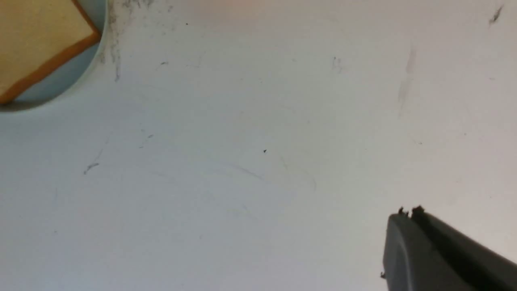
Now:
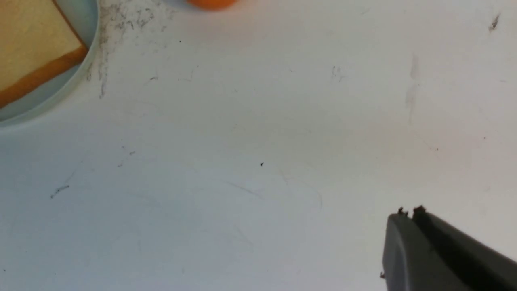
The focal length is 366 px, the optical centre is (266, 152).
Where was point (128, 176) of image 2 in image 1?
[147, 157]
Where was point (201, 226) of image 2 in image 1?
[212, 204]
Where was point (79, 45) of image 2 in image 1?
[91, 32]
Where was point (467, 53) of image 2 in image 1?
[463, 47]
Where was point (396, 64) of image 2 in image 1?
[394, 57]
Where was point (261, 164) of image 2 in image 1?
[264, 151]
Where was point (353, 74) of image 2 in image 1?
[352, 66]
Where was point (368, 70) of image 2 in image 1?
[366, 62]
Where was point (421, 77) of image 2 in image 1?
[415, 72]
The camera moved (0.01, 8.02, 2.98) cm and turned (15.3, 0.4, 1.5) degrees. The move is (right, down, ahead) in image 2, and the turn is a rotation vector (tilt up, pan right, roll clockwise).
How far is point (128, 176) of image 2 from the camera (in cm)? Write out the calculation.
Match in image 1: (147, 157)
Lens distortion: small
Corrected for the turn = (147, 157) rotated by (-15.3, -0.4, -1.5) degrees = (141, 261)
Disparity in y = 261 - 176 = 85 px
Pixels from centre = 261 - 152 = 109 px
Depth = (focal length × move down - pixels from centre × move ahead) / disparity = (366 × 8.02 - 109 × 2.98) / 85 = (2935.32 - 324.82) / 85 = 2610.5 / 85 = 30.7 cm
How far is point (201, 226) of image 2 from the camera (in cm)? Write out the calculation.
Match in image 1: (212, 204)
Lens distortion: small
Corrected for the turn = (212, 204) rotated by (-15.3, -0.4, -1.5) degrees = (208, 312)
Disparity in y = 312 - 226 = 86 px
Pixels from centre = 312 - 152 = 160 px
Depth = (focal length × move down - pixels from centre × move ahead) / disparity = (366 × 8.02 - 160 × 2.98) / 86 = (2935.32 - 476.8) / 86 = 2458.52 / 86 = 28.6 cm
